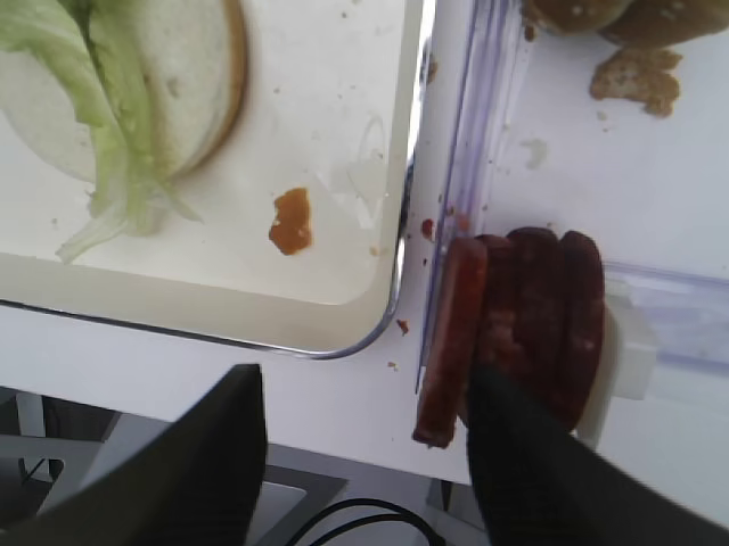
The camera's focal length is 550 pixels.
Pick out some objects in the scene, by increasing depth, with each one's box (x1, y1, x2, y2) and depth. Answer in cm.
- brown sausage: [413, 238, 488, 448]; 14.4 cm
- brown sausage: [551, 231, 605, 430]; 14.6 cm
- brown sausage: [508, 228, 565, 406]; 14.7 cm
- brown sausage: [476, 235, 531, 388]; 14.8 cm
- white plastic block: [576, 283, 658, 448]; 15.5 cm
- green lettuce leaf: [0, 0, 197, 263]; 16.1 cm
- white round bread: [0, 0, 246, 181]; 17.9 cm
- clear plastic tray: [426, 0, 729, 372]; 18.6 cm

